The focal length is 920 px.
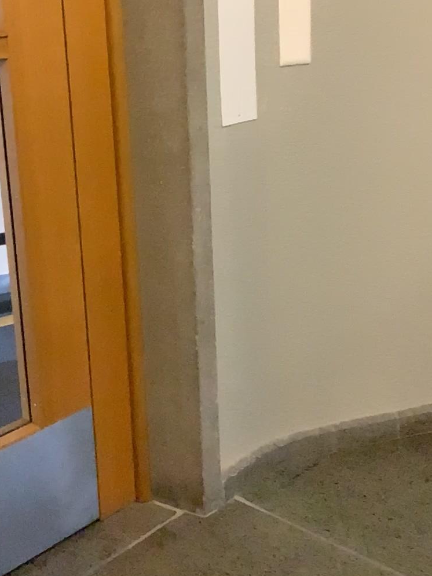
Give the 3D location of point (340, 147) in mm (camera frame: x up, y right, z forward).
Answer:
(367, 326, 2414)

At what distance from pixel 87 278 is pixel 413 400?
1106 mm

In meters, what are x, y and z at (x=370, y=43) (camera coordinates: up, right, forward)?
(0.63, 0.40, 2.36)

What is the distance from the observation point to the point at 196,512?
2.40 metres

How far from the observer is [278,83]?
2283mm

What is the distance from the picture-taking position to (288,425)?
103 inches

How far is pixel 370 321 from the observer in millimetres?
2620

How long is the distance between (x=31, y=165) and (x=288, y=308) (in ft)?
2.80

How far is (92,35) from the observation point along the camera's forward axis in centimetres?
204

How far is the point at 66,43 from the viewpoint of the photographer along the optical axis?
6.58ft

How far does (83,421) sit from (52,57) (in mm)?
885

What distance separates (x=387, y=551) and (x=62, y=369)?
2.87ft

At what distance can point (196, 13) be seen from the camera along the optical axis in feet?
6.72

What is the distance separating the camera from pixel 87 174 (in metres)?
2.12

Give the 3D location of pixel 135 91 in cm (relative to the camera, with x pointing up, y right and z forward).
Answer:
(45, -18, 208)

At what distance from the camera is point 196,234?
2167mm
